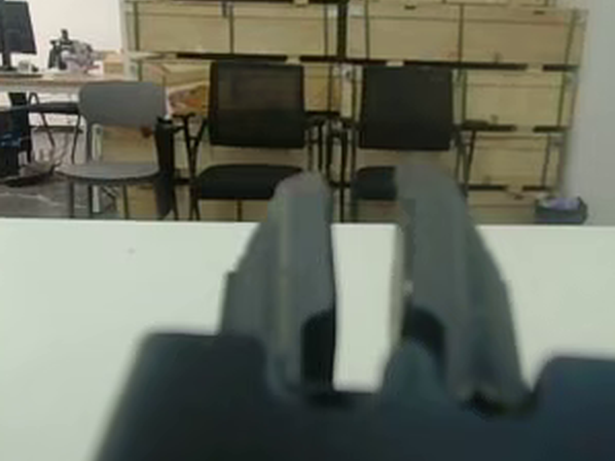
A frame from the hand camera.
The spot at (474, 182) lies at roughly 2.861 meters from the camera.
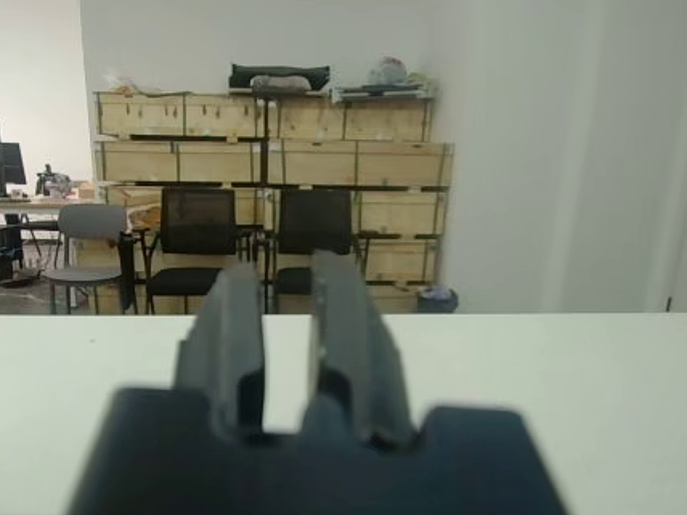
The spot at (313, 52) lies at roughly 2.891 meters from the camera.
